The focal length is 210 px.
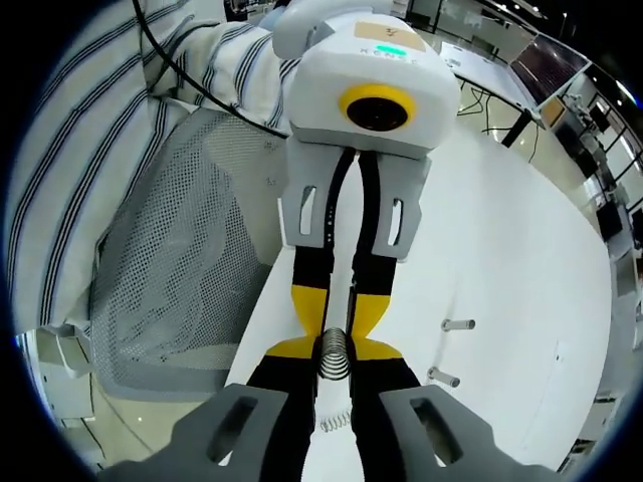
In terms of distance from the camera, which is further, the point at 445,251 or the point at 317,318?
the point at 445,251

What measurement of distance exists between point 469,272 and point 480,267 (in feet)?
0.09

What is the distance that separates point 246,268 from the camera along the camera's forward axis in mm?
278

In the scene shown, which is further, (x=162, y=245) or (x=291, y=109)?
(x=162, y=245)

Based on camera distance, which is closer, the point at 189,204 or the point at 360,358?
the point at 360,358

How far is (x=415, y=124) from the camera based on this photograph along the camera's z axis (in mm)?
67

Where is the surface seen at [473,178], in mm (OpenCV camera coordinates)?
(274, -128, 323)

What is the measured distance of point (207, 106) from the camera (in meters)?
0.17

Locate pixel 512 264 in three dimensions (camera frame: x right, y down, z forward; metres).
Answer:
(0.314, 0.033, 0.264)

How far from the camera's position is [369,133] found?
0.08m

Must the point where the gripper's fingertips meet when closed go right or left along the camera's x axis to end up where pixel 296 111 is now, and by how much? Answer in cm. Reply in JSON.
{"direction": "left", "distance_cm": 1.7}

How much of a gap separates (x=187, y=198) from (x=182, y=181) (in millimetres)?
20

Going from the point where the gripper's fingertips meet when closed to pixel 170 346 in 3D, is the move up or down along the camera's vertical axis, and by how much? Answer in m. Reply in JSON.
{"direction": "down", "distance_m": 0.058}

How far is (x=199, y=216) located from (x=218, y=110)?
0.12 m

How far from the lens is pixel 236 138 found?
0.713 ft

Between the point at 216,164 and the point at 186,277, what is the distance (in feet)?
0.44

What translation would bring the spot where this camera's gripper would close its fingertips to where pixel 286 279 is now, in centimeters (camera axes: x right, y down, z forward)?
(-5.8, -1.9, 13.4)

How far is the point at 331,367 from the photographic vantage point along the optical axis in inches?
3.63

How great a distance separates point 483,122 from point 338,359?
100.7 cm

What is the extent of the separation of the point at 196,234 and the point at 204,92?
0.16 metres

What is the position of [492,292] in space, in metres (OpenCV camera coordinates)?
(0.249, 0.072, 0.250)

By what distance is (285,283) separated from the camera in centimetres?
25.7

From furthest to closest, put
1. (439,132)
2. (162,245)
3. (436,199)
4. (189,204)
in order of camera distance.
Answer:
(436,199) → (189,204) → (162,245) → (439,132)

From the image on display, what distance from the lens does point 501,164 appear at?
346 millimetres

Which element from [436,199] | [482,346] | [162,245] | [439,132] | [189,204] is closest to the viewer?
[439,132]

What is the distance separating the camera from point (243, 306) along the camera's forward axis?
0.919 ft

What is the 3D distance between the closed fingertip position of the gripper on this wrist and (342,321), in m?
0.12
